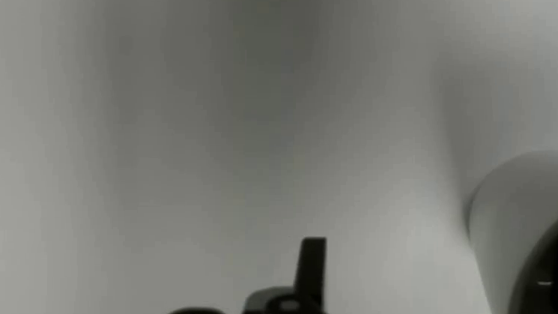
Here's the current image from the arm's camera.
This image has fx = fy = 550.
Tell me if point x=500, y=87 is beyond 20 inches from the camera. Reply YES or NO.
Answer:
NO.
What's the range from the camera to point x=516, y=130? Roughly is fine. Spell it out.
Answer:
Ten inches.
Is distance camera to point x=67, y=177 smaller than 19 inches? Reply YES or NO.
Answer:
YES.
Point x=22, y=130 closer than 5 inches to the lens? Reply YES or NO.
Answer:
NO.
